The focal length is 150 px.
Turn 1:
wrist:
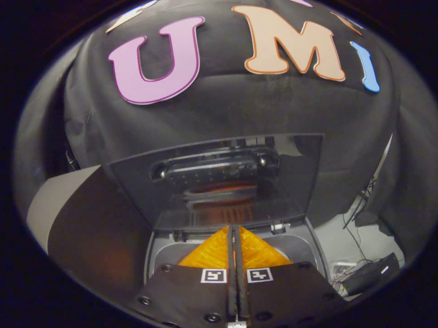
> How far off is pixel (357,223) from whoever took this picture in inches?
31.6 inches
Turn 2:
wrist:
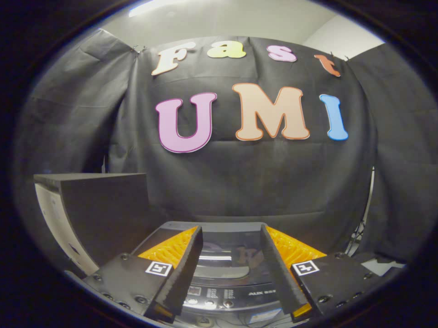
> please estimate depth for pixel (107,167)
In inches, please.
23.9 inches
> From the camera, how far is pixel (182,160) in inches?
25.5 inches
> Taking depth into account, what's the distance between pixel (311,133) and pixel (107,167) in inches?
40.3 inches
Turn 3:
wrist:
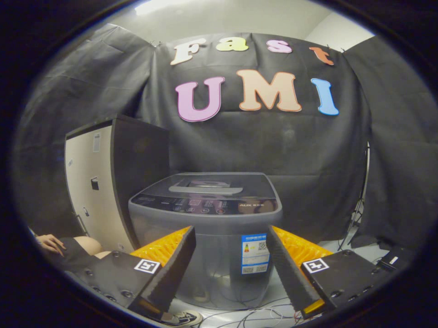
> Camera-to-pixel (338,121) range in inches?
26.6 inches
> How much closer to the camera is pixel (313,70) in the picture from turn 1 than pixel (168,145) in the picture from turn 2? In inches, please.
14.1 inches
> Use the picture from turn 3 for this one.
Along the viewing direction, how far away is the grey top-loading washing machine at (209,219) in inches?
9.0 inches
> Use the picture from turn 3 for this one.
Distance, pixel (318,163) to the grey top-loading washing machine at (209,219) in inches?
30.4 inches
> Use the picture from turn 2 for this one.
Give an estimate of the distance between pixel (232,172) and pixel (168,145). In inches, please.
12.2 inches
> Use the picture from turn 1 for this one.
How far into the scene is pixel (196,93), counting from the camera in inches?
13.6 inches
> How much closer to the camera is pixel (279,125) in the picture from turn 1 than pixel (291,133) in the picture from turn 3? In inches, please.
13.2 inches
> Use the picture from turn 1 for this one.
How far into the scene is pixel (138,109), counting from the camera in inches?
14.3 inches
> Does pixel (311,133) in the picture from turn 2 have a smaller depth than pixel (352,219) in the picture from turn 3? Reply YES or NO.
YES
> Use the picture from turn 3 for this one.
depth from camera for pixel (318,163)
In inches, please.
28.5 inches
